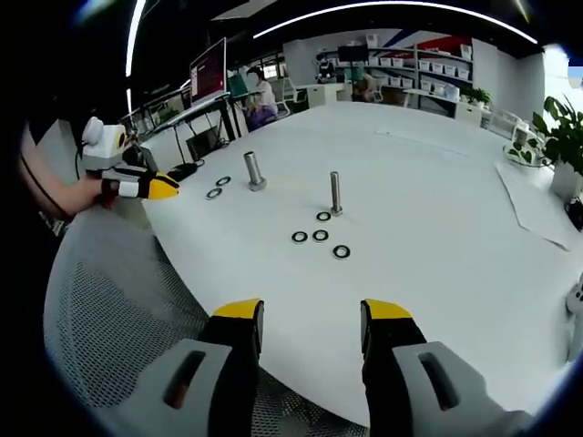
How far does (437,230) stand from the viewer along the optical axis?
207 millimetres

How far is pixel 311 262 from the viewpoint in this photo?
20.5 centimetres

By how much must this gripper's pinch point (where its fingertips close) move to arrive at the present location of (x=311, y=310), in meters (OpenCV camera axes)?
(-0.004, 0.030, 0.036)

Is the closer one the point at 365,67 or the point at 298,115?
the point at 298,115

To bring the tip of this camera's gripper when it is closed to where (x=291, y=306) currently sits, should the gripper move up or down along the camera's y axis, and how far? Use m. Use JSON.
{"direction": "down", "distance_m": 0.029}

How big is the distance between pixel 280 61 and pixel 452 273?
5.953 meters

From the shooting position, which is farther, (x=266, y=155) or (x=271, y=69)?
(x=271, y=69)

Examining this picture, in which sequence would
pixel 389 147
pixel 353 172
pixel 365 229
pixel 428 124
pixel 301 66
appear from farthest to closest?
pixel 301 66 → pixel 428 124 → pixel 389 147 → pixel 353 172 → pixel 365 229

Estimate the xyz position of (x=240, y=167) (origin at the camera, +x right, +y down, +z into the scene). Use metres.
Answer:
(-0.152, -0.118, 0.427)

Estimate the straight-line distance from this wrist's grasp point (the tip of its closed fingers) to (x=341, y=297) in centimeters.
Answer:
5.2

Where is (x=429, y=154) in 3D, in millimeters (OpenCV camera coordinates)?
(297, -151, 370)

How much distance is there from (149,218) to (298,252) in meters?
0.367

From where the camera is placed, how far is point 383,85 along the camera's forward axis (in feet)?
12.210

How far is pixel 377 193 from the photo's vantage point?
0.280 m

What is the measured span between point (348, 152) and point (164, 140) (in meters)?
2.059

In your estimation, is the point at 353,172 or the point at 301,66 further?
the point at 301,66

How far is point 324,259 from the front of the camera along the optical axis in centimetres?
20.6

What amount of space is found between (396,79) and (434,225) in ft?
16.777

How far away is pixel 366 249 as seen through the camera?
8.14 inches

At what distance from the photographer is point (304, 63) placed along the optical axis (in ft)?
13.113

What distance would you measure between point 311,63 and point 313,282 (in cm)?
568.4

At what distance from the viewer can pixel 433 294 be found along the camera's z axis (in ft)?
0.489

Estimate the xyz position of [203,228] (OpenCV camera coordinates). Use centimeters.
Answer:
(-16.1, 1.6, 27.8)

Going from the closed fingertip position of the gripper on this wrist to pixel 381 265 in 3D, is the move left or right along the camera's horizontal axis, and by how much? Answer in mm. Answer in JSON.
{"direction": "right", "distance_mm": 70}

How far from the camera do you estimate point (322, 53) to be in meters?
3.665

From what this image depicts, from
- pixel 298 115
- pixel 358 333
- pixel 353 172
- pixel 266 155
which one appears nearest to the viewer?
pixel 358 333

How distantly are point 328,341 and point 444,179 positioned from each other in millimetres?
333
